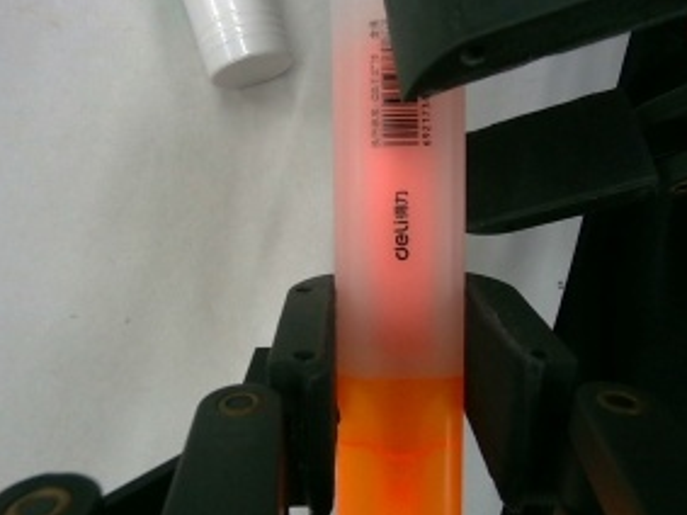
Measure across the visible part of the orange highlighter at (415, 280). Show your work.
True span ≈ 2.1 cm
Opposite edges: (337, 282), (463, 280)
Apparent span = √((463 − 337)² + (282 − 280)²) = 126 px
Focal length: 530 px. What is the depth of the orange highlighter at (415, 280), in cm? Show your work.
Distance = focal length × true span ÷ apparent span = 530 × 2.1 ÷ 126 = 8.8 cm
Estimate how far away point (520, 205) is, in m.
0.113
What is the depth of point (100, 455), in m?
0.168
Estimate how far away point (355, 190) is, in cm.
8.4
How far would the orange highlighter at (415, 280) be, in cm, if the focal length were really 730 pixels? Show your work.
Distance = focal length × true span ÷ apparent span = 730 × 2.1 ÷ 126 = 12.2 cm
